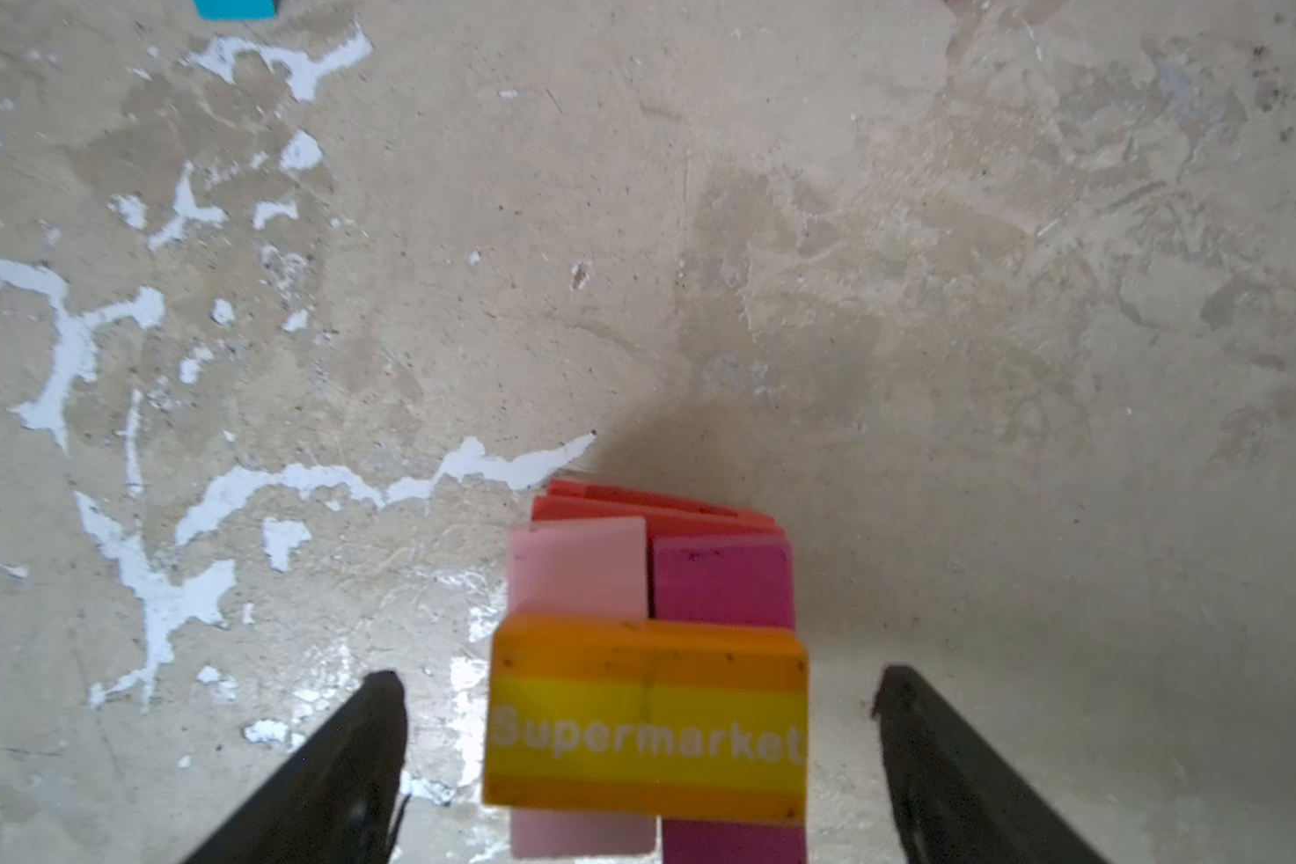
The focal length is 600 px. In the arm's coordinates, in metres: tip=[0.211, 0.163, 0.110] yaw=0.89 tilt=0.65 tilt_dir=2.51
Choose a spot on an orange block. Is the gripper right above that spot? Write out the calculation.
Orange block: at (648, 717)
Where the gripper would land: (633, 681)
Gap right in the image ~ 0.002 m
Gap up in the image ~ -0.006 m
Image right, in the arm's axes = (cos(yaw), sin(yaw)) = (cos(0.89), sin(0.89)) = (0.629, 0.777)
Image up, in the arm's axes = (-sin(yaw), cos(yaw)) = (-0.777, 0.629)
Move = gap right * image right + gap up * image up = 0.002 * (0.629, 0.777) + (-0.006) * (-0.777, 0.629) = (0.006, -0.002) m
New position = tip + move = (0.211, 0.163) + (0.006, -0.002) = (0.217, 0.161) m
Length of the move = sqrt(0.006**2 + (-0.002)**2) = 0.006 m
Lined up (within 0.02 m)? 0.006 < 0.02, so yes
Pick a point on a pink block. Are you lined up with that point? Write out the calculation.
Pink block: at (572, 563)
Where the gripper would land: (633, 681)
Gap right in the image ~ -0.013 m
Gap up in the image ~ 0.018 m
Image right, in the arm's axes = (cos(yaw), sin(yaw)) = (cos(0.89), sin(0.89)) = (0.629, 0.777)
Image up, in the arm's axes = (-sin(yaw), cos(yaw)) = (-0.777, 0.629)
Move = gap right * image right + gap up * image up = -0.013 * (0.629, 0.777) + 0.018 * (-0.777, 0.629) = (-0.022, 0.001) m
New position = tip + move = (0.211, 0.163) + (-0.022, 0.001) = (0.189, 0.164) m
Length of the move = sqrt((-0.022)**2 + 0.001**2) = 0.022 m
Lined up (within 0.02 m)? 0.022 >= 0.02, so no
